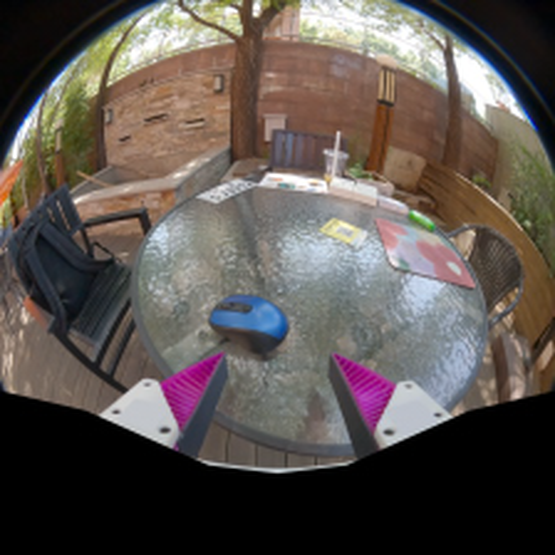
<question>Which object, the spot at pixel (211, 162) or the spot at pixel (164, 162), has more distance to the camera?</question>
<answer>The spot at pixel (164, 162).</answer>
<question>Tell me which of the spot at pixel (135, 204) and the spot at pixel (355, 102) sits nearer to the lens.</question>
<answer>The spot at pixel (135, 204).</answer>
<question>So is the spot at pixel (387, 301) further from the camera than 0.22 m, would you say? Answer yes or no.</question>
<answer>Yes.</answer>
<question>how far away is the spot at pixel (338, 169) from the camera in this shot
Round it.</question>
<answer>0.7 m.</answer>
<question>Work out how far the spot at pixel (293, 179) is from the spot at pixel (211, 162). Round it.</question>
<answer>1.9 m.</answer>
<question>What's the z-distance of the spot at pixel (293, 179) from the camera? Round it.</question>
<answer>0.7 m.</answer>
